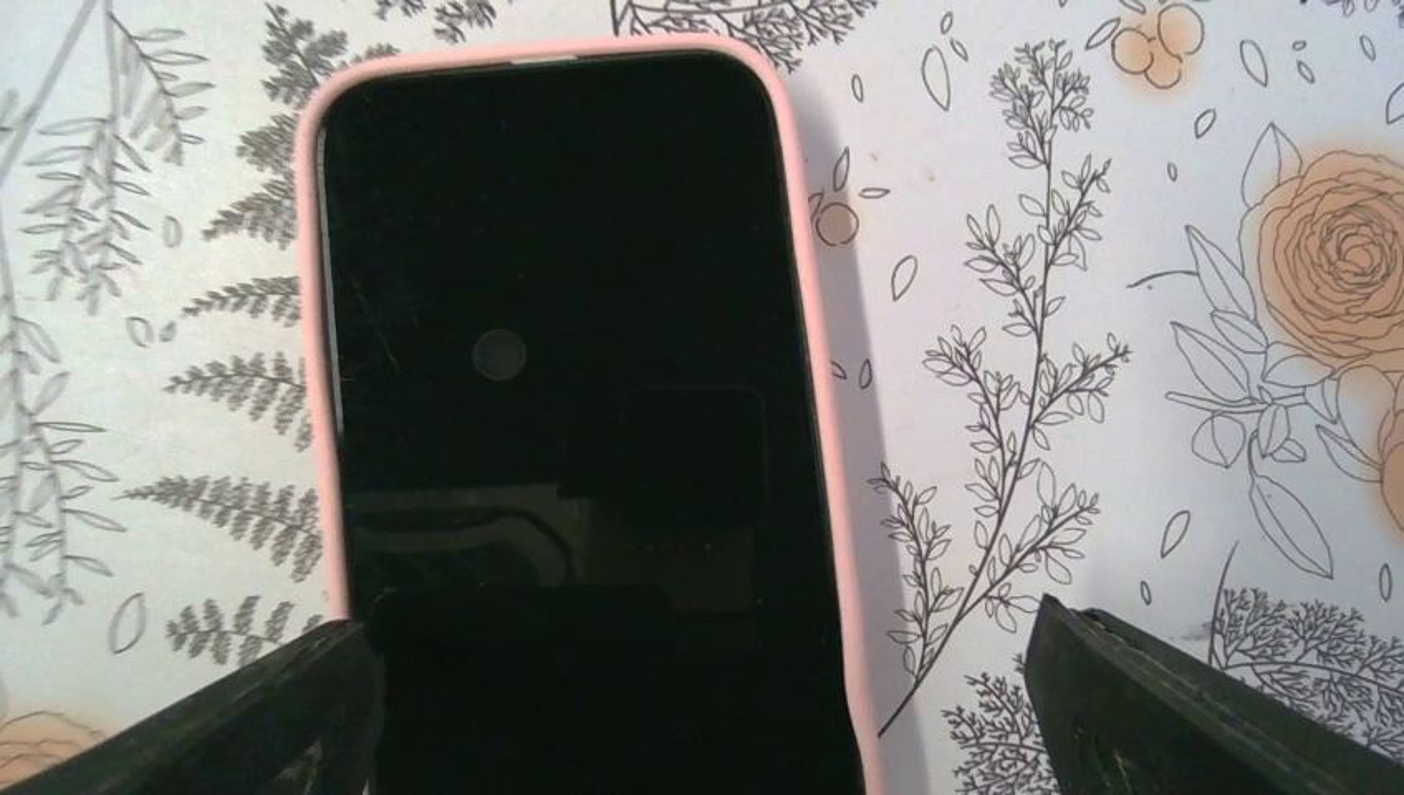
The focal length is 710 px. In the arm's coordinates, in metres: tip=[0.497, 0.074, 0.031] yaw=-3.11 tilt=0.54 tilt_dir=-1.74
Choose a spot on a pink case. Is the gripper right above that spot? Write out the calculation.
Pink case: pixel (489, 57)
Where the gripper would land: (713, 641)
Gap right in the image ≈ -0.033 m
Gap up in the image ≈ 0.087 m
Image right, in the arm's axes = (cos(yaw), sin(yaw)) = (cos(-3.11), sin(-3.11)) = (-1.000, -0.032)
Image up, in the arm's axes = (-sin(yaw), cos(yaw)) = (0.032, -1.000)
Move = gap right · image right + gap up · image up = -0.033 · (-1.000, -0.032) + 0.087 · (0.032, -1.000) = (0.036, -0.086) m
Goal = tip + move = (0.497, 0.074) + (0.036, -0.086) = (0.533, -0.012) m
Length of the move = √(0.036² + (-0.086)²) = 0.093 m
Lined up (within 0.02 m)? 0.093 ≥ 0.02, so no
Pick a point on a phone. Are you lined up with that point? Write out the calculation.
Phone: pixel (586, 505)
Where the gripper would land: (713, 641)
Gap right in the image ≈ -0.018 m
Gap up in the image ≈ 0.020 m
Image right, in the arm's axes = (cos(yaw), sin(yaw)) = (cos(-3.11), sin(-3.11)) = (-1.000, -0.032)
Image up, in the arm's axes = (-sin(yaw), cos(yaw)) = (0.032, -1.000)
Move = gap right · image right + gap up · image up = -0.018 · (-1.000, -0.032) + 0.020 · (0.032, -1.000) = (0.019, -0.019) m
Goal = tip + move = (0.497, 0.074) + (0.019, -0.019) = (0.516, 0.055) m
Length of the move = √(0.019² + (-0.019)²) = 0.027 m
Lined up (within 0.02 m)? 0.027 ≥ 0.02, so no
